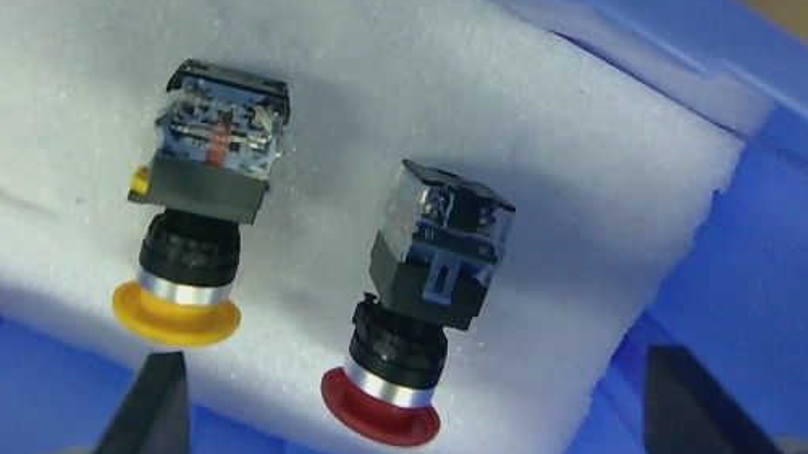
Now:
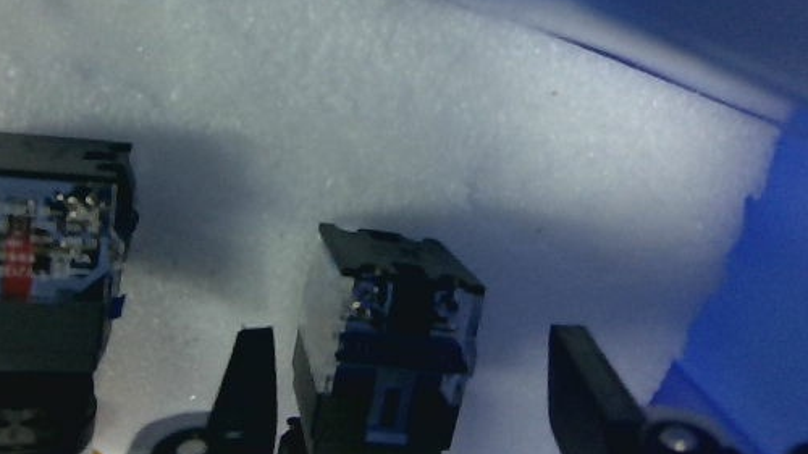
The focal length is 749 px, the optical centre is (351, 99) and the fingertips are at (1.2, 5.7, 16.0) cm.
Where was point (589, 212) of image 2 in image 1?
[595, 183]
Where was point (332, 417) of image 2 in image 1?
[403, 279]
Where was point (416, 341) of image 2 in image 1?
[464, 237]
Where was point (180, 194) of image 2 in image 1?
[310, 124]
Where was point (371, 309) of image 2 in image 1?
[437, 211]
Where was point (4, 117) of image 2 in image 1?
[206, 52]
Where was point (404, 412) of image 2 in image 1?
[451, 284]
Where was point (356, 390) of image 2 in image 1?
[421, 262]
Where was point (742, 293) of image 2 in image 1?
[706, 262]
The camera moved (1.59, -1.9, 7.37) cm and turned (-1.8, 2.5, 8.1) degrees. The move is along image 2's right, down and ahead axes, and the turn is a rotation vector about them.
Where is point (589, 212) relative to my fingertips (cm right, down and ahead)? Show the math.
In image 1: (595, 183)
Lens distortion: small
Corrected for the turn = (595, 183) rotated by (1.8, -2.5, -8.1) degrees = (566, 126)
Disparity in y = 126 - 212 = -86 px
Pixels from centre = 126 - 99 = 27 px
Depth = (focal length · move down - pixels from centre · move ahead) / disparity = (749 · (-1.9) - 27 · 7.37) / (-86) = (-1423.1 - 198.99) / (-86) = -1622.09 / (-86) = 18.9 cm
Right of the camera = (x - centre x) · depth / focal length = (589 - 351) · 18.9 / 749 = 6.0 cm
Down from the camera = (y - centre y) · depth / focal length = (212 - 99) · 18.9 / 749 = 2.9 cm
Offset = (right, down, depth) - fingertips = (6.0, 2.9, 18.9) - (1.2, 5.7, 16.0) = (4.8, -2.8, 2.9) cm
Would the fingertips close on that exact spot? no
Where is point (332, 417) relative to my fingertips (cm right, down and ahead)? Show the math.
In image 1: (403, 279)
Lens distortion: small
Corrected for the turn = (403, 279) rotated by (1.8, -2.5, -8.1) degrees = (393, 247)
Disparity in y = 247 - 417 = -170 px
Pixels from centre = 247 - 99 = 148 px
Depth = (focal length · move down - pixels from centre · move ahead) / disparity = (749 · (-1.9) - 148 · 7.37) / (-170) = (-1423.1 - 1090.76) / (-170) = -2513.86 / (-170) = 14.8 cm
Right of the camera = (x - centre x) · depth / focal length = (332 - 351) · 14.8 / 749 = -0.4 cm
Down from the camera = (y - centre y) · depth / focal length = (417 - 99) · 14.8 / 749 = 6.3 cm
Offset = (right, down, depth) - fingertips = (-0.4, 6.3, 14.8) - (1.2, 5.7, 16.0) = (-1.6, 0.6, -1.2) cm
Would the fingertips close on that exact spot? yes
